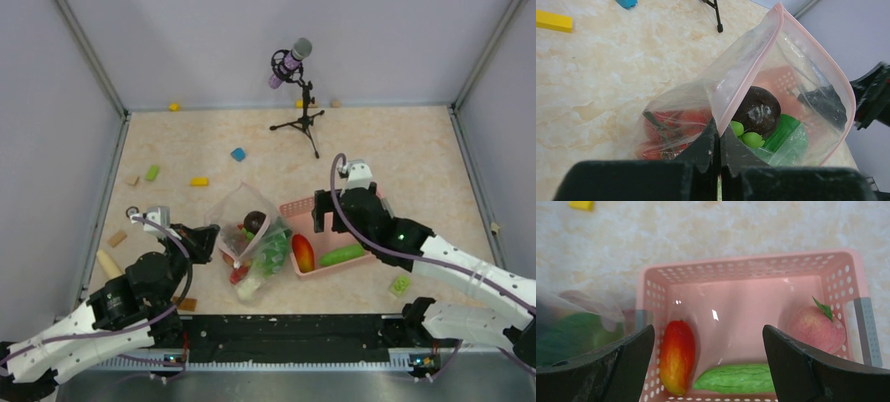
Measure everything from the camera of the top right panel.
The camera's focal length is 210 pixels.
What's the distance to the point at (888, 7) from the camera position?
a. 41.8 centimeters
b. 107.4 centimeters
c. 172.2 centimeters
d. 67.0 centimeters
d. 67.0 centimeters
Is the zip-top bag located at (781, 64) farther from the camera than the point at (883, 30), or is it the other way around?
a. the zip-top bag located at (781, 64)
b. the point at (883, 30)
b. the point at (883, 30)
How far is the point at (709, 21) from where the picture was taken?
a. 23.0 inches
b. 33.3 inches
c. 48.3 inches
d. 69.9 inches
a. 23.0 inches
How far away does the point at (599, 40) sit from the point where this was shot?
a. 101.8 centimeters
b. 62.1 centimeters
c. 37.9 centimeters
c. 37.9 centimeters
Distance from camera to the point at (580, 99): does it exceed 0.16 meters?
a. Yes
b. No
a. Yes
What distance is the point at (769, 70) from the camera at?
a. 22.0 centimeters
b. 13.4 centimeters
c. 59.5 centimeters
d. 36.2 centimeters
a. 22.0 centimeters
